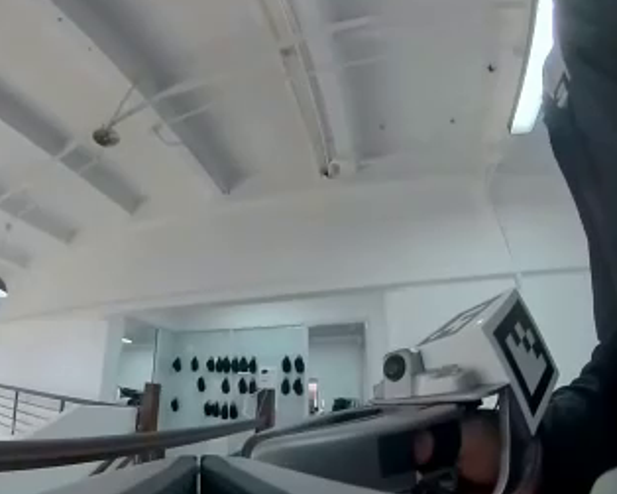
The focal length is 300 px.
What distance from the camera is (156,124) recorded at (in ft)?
7.928

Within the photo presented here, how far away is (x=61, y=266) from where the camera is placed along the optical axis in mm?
3744

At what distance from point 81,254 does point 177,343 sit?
2346mm

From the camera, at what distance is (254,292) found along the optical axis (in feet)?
9.787

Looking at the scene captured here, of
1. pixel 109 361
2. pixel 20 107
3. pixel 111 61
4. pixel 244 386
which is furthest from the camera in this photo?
pixel 244 386

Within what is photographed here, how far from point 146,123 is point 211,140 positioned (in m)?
0.718

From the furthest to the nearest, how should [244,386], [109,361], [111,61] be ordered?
[244,386], [109,361], [111,61]

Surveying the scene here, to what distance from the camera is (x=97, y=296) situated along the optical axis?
333.5 cm

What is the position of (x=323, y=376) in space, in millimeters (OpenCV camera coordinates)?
(449, 2843, 6448)

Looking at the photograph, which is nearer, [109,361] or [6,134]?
[6,134]

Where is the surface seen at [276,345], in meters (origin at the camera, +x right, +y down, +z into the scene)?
(-0.460, 1.541, 4.584)

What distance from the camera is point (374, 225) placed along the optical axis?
121.12 inches

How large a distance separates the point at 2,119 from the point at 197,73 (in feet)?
6.484

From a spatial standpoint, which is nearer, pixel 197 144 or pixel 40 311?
pixel 197 144

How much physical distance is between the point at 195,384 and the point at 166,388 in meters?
0.623

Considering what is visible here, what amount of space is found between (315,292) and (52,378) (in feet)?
13.581

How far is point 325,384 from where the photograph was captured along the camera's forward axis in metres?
6.375

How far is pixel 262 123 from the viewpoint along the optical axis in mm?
2937

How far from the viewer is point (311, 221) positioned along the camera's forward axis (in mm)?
3232

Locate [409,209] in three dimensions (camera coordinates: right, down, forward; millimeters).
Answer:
(980, -370, 3079)

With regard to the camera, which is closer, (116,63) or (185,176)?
(116,63)

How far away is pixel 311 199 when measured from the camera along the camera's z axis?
10.963ft

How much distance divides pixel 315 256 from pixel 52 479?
124.47 inches
